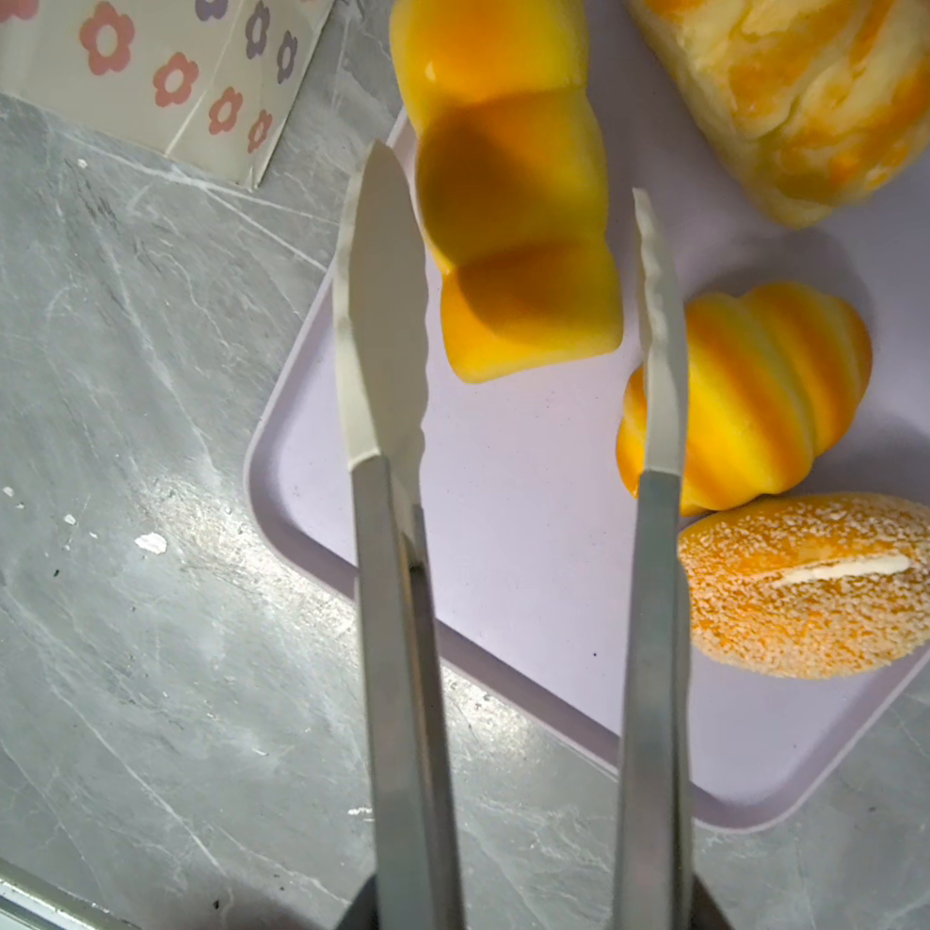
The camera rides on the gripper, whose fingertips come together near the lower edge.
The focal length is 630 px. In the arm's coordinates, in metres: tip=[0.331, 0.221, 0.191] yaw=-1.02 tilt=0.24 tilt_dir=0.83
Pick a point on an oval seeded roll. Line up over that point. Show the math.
Oval seeded roll: pixel (827, 583)
Where the gripper would land: (548, 565)
Offset right in the picture ≈ 0.092 m
Offset up in the picture ≈ 0.010 m, after correcting for the viewing angle (in raw pixels, the point is below the landing spot)
Picture right, in the arm's axes = (cos(yaw), sin(yaw)) = (cos(-1.02), sin(-1.02)) = (0.523, -0.852)
Picture up, in the arm's axes = (-sin(yaw), cos(yaw)) = (0.852, 0.523)
Move = offset right × picture right + offset up × picture up = 0.092 × (0.523, -0.852) + 0.010 × (0.852, 0.523) = (0.057, -0.073) m
Target = tip + move = (0.331, 0.221) + (0.057, -0.073) = (0.388, 0.148) m
Distance to move = √(0.057² + (-0.073)²) = 0.093 m
Lined up before the move (within 0.02 m)? 0.093 ≥ 0.02, so no
